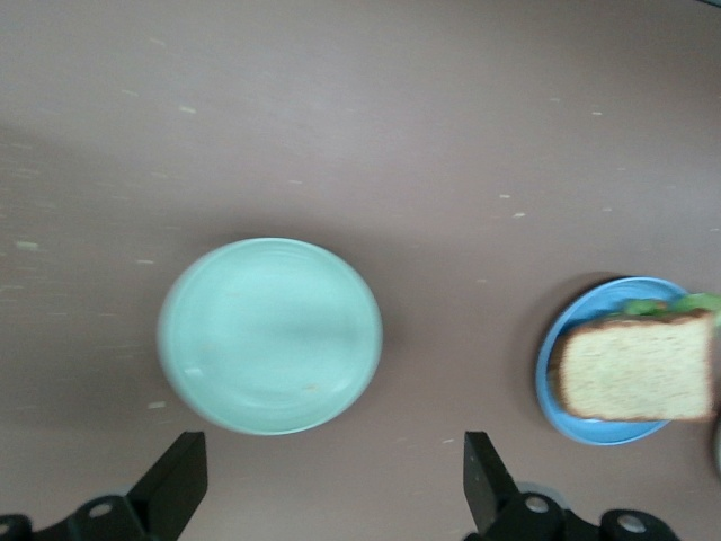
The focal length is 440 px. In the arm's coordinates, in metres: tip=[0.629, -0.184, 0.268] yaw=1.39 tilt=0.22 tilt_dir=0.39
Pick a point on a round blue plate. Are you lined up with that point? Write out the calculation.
Round blue plate: pixel (272, 333)
Where the gripper would land: (320, 267)
Error right in the picture ≈ -0.050 m
Error up in the picture ≈ -0.065 m
Picture right, in the arm's axes = (cos(yaw), sin(yaw)) = (cos(1.39), sin(1.39)) = (0.180, 0.984)
Picture up, in the arm's axes = (-sin(yaw), cos(yaw)) = (-0.984, 0.180)
Move = error right × picture right + error up × picture up = -0.050 × (0.180, 0.984) + (-0.065) × (-0.984, 0.180) = (0.055, -0.061) m
New position = tip + move = (0.629, -0.184) + (0.055, -0.061) = (0.684, -0.245) m
Length of the move = √(0.055² + (-0.061)²) = 0.082 m
Lined up (within 0.02 m)? 0.082 ≥ 0.02, so no
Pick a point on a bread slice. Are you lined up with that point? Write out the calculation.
Bread slice: pixel (629, 369)
Where the gripper would land: (320, 267)
Error right in the picture ≈ 0.318 m
Error up in the picture ≈ -0.118 m
Picture right, in the arm's axes = (cos(yaw), sin(yaw)) = (cos(1.39), sin(1.39)) = (0.180, 0.984)
Picture up, in the arm's axes = (-sin(yaw), cos(yaw)) = (-0.984, 0.180)
Move = error right × picture right + error up × picture up = 0.318 × (0.180, 0.984) + (-0.118) × (-0.984, 0.180) = (0.173, 0.292) m
New position = tip + move = (0.629, -0.184) + (0.173, 0.292) = (0.802, 0.108) m
Length of the move = √(0.173² + 0.292²) = 0.339 m
Lined up (within 0.02 m)? 0.339 ≥ 0.02, so no
